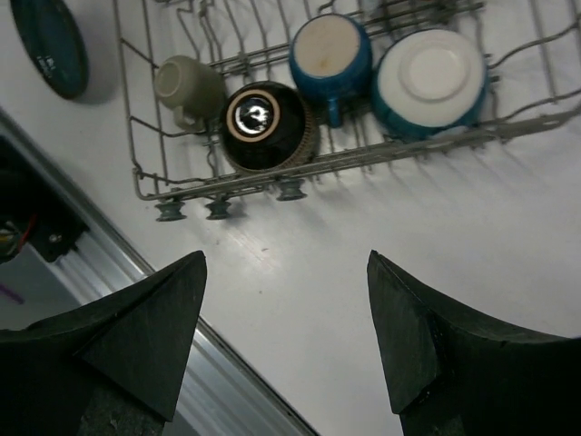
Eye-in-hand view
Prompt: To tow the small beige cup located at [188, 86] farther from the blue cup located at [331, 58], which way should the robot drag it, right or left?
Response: left

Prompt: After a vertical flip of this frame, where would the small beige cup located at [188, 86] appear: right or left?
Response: left

